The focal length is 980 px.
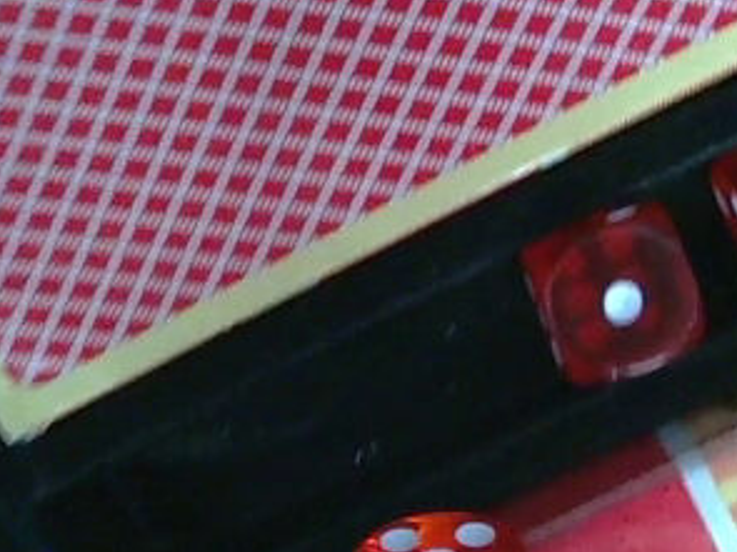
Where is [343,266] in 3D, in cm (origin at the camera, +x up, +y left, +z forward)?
(0.1, 0.2, 9.9)

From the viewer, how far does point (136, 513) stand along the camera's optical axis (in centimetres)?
11.2

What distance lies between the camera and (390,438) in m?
0.11

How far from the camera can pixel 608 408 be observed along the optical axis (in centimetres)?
10.1

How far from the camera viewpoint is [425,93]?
0.09 metres

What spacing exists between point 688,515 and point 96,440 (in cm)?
6.1

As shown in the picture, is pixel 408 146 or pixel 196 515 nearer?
pixel 408 146

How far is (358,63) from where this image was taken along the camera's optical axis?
0.09 meters

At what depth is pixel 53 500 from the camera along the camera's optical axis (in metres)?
0.10

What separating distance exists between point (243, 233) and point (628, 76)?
3.8 cm

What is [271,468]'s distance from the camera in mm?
114

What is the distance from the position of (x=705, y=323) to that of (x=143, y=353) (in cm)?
5.7

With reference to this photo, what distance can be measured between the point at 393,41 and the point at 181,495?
0.193 ft

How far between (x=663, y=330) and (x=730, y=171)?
0.058 ft

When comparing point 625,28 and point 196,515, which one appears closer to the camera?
point 625,28

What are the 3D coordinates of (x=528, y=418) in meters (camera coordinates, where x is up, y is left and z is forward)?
(-0.015, -0.017, 0.104)

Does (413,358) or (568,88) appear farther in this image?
(413,358)

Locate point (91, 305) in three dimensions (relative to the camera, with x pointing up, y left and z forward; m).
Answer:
(-0.003, 0.026, 0.094)

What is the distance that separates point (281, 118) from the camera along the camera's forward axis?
0.295 feet

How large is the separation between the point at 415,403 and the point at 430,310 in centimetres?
1.1

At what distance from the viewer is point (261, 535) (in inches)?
4.38
